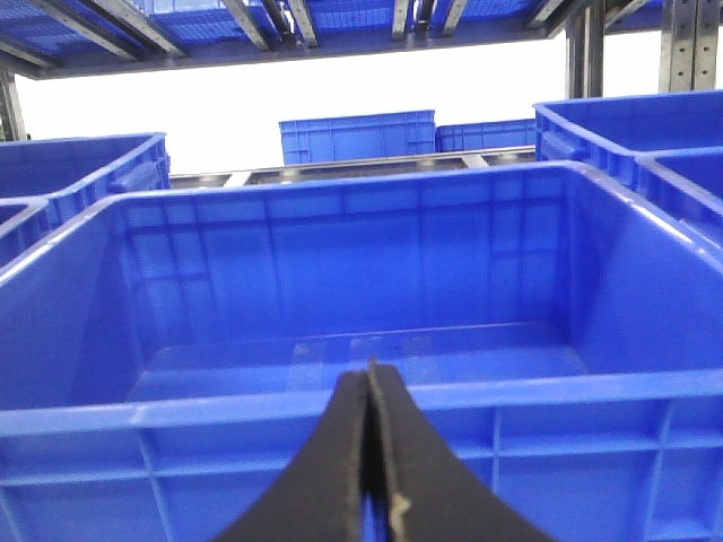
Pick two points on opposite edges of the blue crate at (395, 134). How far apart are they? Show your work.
Real size ~ 42.6 cm
Opposite edges: (283, 143), (434, 131)
Size in the image = sqrt((434 - 283)**2 + (143 - 131)**2) = 151 px
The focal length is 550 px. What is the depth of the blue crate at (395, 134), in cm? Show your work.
Distance from the camera = focal length * real size / size in the image = 550 * 42.6 / 151 = 155.2 cm
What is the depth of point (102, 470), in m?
0.224
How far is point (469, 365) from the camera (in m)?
0.502
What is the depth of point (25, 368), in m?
0.356
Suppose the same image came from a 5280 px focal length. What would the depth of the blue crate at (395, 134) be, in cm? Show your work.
Distance from the camera = focal length * real size / size in the image = 5280 * 42.6 / 151 = 1489.6 cm
